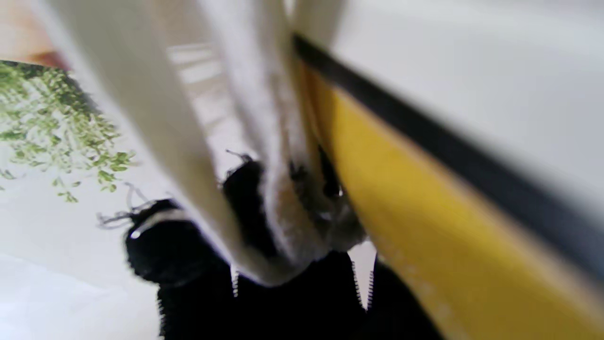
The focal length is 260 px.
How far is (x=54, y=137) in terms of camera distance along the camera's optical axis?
230mm

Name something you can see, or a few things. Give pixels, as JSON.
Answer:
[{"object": "yellow canvas", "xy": [415, 237]}]

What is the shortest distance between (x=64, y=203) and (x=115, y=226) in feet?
0.155

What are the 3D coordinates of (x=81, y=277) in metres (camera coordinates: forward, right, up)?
(0.249, -0.214, -0.102)

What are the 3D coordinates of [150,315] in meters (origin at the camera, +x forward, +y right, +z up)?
(0.275, -0.161, -0.152)

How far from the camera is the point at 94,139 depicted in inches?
9.60

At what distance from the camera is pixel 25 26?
0.218 meters

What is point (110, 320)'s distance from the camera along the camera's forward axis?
10.40 inches

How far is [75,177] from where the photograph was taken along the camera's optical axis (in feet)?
0.787

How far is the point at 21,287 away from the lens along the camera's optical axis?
8.98 inches

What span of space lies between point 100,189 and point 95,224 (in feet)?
0.114

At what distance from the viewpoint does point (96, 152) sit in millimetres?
246

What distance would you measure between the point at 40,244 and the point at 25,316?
0.069 metres

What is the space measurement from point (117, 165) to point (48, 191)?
0.191 ft

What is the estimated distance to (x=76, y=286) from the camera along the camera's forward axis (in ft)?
0.814
